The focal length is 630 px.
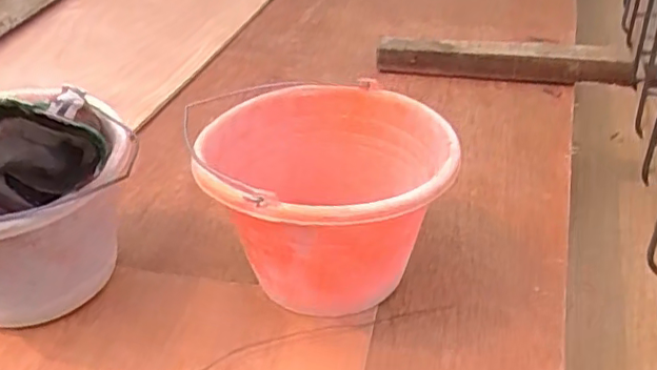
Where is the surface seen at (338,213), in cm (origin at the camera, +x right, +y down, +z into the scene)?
(0.8, 2.4, 50.8)

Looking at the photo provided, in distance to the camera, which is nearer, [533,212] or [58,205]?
[58,205]

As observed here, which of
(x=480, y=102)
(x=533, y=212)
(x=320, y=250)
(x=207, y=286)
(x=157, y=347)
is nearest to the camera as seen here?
(x=320, y=250)

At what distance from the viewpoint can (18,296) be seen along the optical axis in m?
0.591

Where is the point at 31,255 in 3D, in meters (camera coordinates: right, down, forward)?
(-0.268, 0.064, 0.563)

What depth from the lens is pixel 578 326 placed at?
2.684 feet

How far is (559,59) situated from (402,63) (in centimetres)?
27.0

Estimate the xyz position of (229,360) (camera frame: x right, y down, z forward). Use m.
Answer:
(-0.094, 0.165, 0.589)

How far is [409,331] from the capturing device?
62.2 cm

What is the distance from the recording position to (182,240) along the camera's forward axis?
0.767m

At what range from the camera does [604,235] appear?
1.068 m

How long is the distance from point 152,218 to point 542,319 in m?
0.492

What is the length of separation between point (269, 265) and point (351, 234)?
0.116 metres

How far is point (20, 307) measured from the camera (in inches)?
23.67

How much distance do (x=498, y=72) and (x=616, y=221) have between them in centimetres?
32.8

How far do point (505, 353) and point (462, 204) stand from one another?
238 mm

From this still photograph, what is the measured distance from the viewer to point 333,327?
0.620 metres

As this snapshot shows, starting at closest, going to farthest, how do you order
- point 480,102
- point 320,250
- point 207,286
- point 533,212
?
point 320,250, point 207,286, point 533,212, point 480,102

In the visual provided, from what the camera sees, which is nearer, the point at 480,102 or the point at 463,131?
the point at 463,131

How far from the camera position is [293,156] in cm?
73.0

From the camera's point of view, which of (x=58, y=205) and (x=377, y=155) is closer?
(x=58, y=205)

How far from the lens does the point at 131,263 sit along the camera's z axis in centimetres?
73.0

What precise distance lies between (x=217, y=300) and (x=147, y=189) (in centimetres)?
27.5
